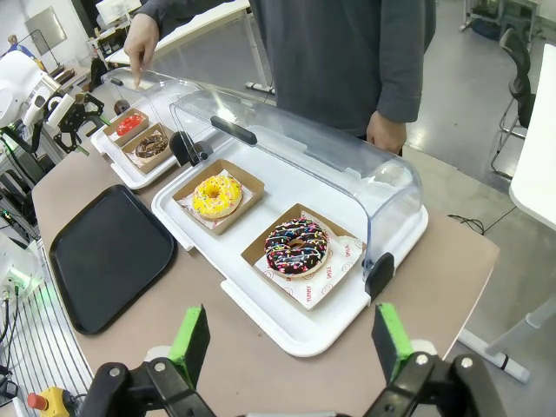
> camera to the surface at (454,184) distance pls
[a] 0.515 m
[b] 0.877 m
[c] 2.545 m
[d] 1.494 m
d
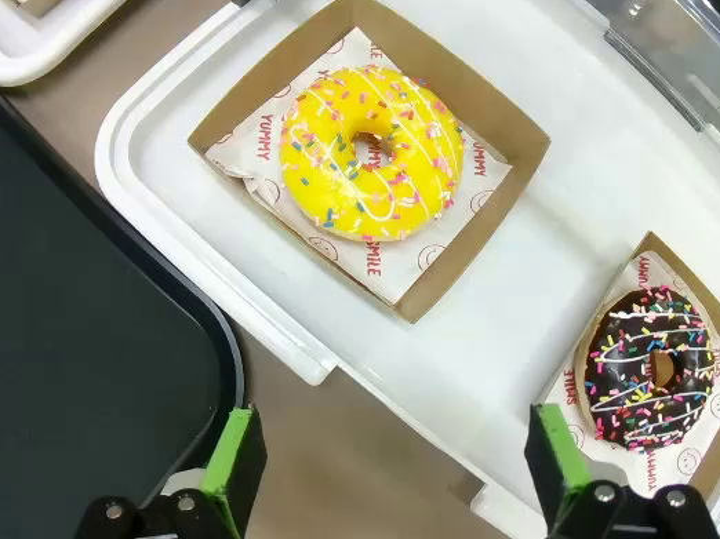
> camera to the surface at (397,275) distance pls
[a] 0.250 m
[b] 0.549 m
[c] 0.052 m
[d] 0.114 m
a
